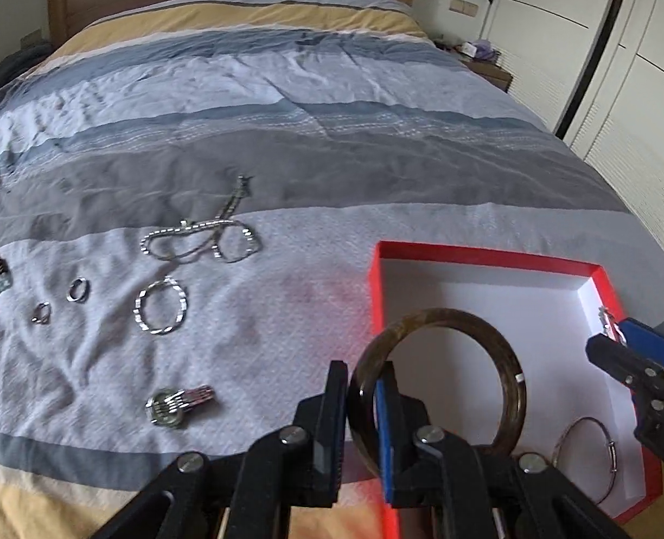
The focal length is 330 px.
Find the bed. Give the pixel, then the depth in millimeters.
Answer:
(257, 124), 379 millimeters

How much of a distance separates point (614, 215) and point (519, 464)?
0.483m

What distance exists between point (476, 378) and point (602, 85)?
1385mm

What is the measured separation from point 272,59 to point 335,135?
1.267 ft

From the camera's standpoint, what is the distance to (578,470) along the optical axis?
15.1 cm

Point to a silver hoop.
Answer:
(160, 306)

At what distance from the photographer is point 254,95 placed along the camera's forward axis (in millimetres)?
449

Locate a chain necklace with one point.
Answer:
[193,238]

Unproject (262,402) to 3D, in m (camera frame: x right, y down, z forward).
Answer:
(-0.040, 0.074, 0.175)

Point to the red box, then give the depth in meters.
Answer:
(481, 256), 0.216 meters

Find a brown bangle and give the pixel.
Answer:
(507, 352)

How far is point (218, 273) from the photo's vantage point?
0.753 feet

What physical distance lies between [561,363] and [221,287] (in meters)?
0.258

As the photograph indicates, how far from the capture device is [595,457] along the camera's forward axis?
0.155 m

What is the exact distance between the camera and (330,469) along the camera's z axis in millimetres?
64

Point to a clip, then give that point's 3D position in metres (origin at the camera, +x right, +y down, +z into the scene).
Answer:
[177,403], at (-0.092, 0.077, 0.169)

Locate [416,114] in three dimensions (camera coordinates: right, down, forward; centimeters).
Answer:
(12.3, -23.6, 45.4)

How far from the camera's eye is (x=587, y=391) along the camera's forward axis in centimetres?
18.8

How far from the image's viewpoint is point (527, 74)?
120.4cm

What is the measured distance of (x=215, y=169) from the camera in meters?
0.309

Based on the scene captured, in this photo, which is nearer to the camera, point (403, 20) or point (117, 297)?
point (117, 297)

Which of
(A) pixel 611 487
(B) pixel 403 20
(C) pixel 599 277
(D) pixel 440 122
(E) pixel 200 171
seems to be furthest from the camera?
(B) pixel 403 20
